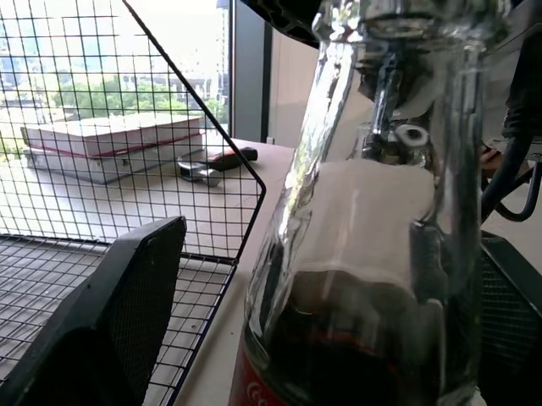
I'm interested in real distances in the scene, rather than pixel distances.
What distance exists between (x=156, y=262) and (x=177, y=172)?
0.41 meters

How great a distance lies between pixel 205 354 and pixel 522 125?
0.588ft

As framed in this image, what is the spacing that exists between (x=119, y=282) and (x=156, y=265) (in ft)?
0.04

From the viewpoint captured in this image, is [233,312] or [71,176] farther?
[71,176]

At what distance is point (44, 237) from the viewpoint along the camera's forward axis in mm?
293

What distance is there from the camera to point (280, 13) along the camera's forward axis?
0.415ft

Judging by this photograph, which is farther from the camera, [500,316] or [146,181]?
[146,181]

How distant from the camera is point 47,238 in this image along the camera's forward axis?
0.962 ft

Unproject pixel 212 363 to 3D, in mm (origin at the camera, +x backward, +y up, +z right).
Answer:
(-182, -86, -32)

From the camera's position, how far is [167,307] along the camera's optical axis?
0.08m

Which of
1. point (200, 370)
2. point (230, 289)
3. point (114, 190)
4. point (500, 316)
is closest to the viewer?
point (500, 316)

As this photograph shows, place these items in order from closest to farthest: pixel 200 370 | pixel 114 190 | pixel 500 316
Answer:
pixel 500 316, pixel 200 370, pixel 114 190

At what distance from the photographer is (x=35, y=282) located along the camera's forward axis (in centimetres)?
23.7

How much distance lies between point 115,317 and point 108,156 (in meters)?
0.43

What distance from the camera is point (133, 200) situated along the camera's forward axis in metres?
0.38

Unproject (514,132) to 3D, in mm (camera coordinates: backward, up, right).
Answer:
(-108, 24, 79)

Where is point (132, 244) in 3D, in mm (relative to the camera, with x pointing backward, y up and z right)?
(-71, -9, -29)

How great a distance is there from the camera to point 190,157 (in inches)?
21.22

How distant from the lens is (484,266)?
0.07 m

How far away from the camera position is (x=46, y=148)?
465 mm

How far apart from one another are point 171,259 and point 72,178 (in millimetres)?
430

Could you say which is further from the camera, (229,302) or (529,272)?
(229,302)
